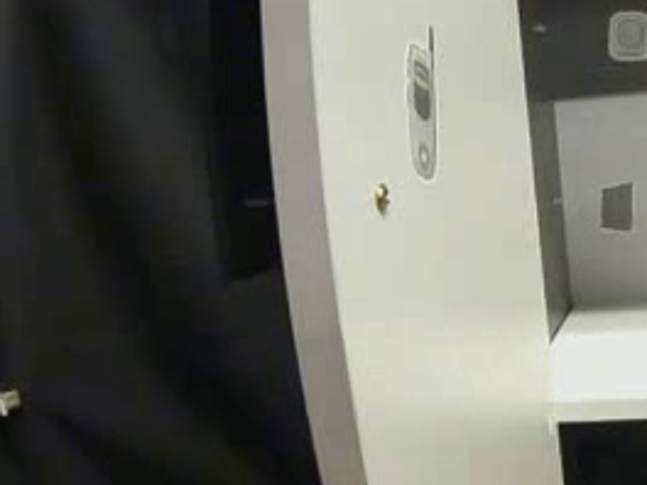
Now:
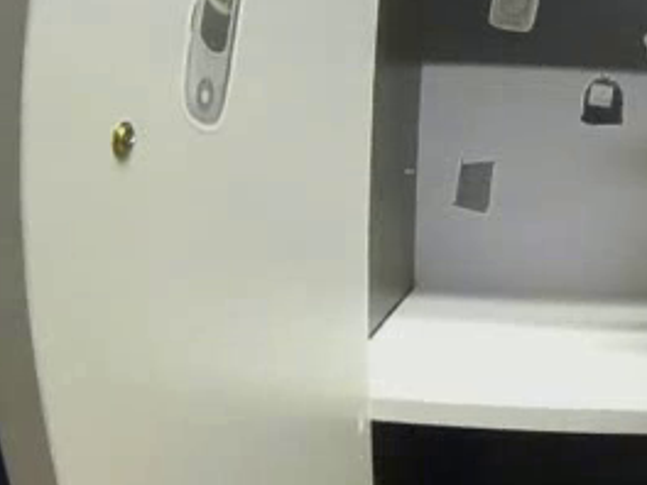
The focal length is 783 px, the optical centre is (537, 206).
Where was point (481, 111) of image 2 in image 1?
[613, 138]
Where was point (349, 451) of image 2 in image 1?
[544, 452]
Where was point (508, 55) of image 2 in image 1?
[631, 83]
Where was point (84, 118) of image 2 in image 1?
[357, 187]
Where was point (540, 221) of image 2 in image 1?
out of view
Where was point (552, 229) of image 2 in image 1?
out of view
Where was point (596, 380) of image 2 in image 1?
out of view
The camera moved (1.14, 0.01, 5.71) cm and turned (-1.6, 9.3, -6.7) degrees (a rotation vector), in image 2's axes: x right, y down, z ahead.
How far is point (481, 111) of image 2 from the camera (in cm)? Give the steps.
Same point in image 1: (613, 138)
Lens distortion: too large to triangulate
Estimated depth ≈ 63.5 cm
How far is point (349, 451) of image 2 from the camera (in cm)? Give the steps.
Same point in image 1: (544, 452)
Lens distortion: too large to triangulate
Estimated depth ≈ 34.5 cm
